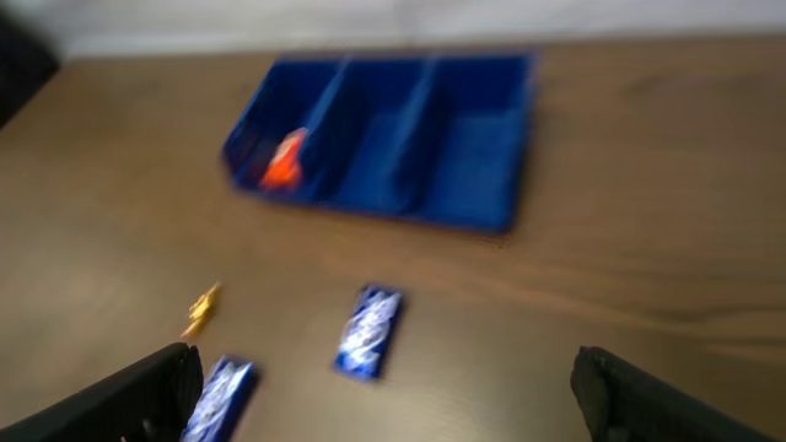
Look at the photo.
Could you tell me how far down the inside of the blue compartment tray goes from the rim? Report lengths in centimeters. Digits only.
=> 7.7
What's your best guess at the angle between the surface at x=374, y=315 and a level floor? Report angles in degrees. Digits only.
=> 1
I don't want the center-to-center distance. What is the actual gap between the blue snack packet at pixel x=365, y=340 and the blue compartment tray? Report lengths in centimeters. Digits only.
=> 6.7
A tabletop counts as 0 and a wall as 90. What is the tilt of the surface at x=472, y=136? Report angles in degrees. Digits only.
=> 1
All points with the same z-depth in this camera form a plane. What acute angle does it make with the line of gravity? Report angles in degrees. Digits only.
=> 55
